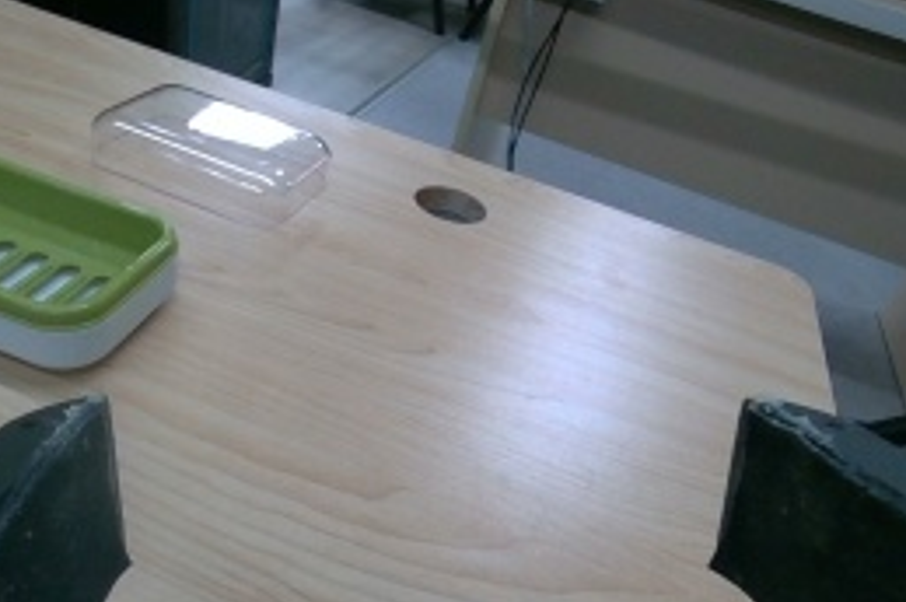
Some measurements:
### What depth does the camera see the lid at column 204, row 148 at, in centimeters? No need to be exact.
44

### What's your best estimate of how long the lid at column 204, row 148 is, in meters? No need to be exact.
0.13

